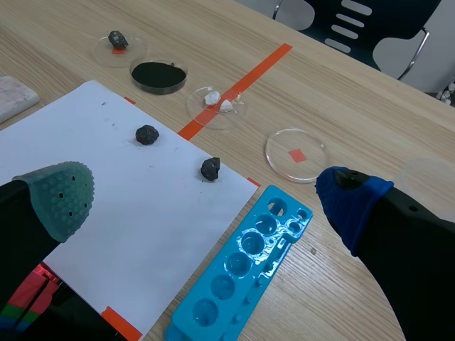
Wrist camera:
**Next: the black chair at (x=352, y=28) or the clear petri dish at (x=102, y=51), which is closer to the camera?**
The clear petri dish.

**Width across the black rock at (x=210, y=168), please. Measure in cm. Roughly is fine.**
2cm.

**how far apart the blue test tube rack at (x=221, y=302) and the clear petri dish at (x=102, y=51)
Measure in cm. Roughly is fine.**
44cm.

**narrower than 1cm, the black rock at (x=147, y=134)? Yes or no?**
No.

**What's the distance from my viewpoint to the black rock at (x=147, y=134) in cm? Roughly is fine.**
36cm.

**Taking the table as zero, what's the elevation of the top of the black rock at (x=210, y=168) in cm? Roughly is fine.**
2cm.

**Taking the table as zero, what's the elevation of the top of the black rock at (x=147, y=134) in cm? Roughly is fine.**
2cm.

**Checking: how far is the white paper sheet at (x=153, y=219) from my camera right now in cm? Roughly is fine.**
31cm.

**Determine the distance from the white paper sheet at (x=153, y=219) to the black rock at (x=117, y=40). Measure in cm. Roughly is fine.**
32cm.

